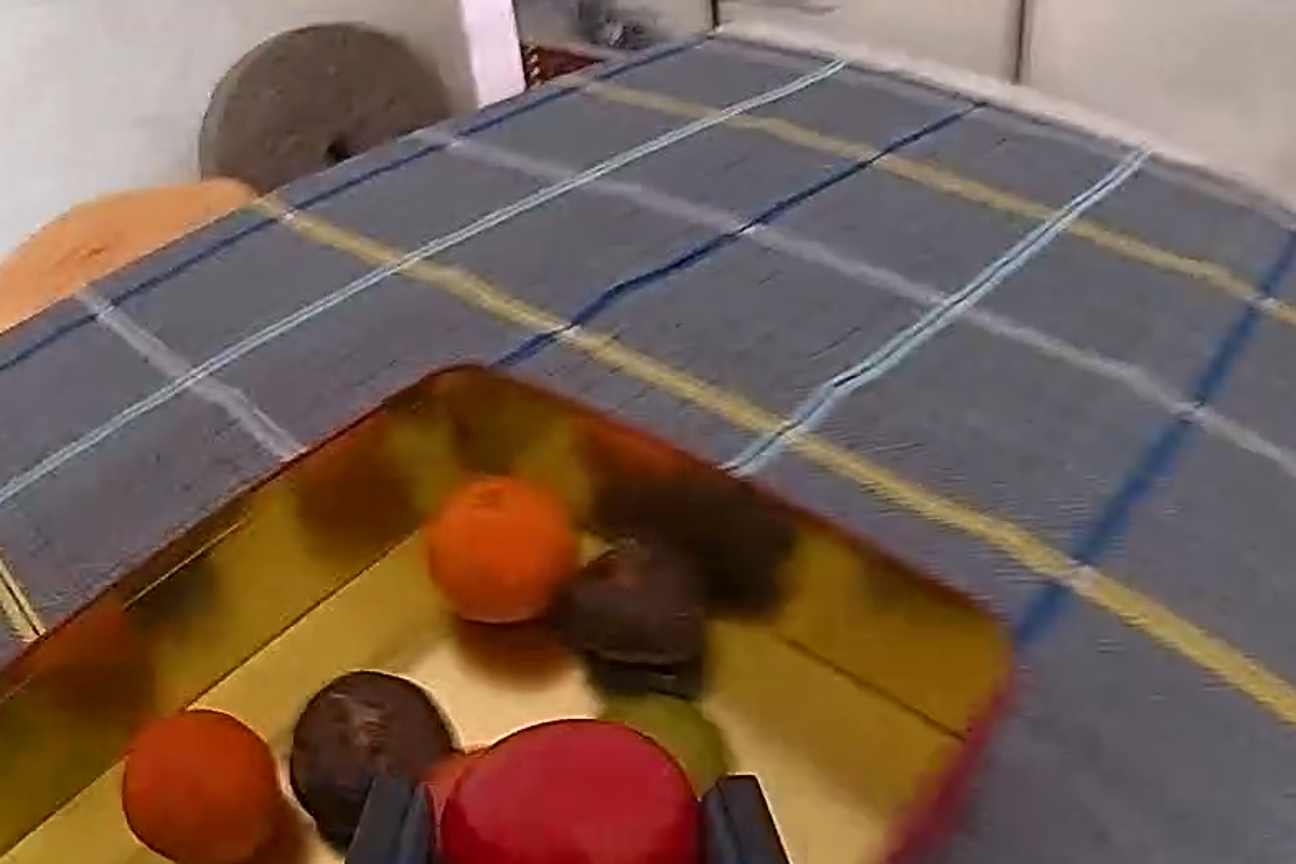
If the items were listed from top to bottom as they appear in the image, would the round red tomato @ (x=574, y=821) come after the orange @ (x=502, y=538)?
yes
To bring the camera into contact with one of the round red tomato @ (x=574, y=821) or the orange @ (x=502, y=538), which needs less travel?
the round red tomato
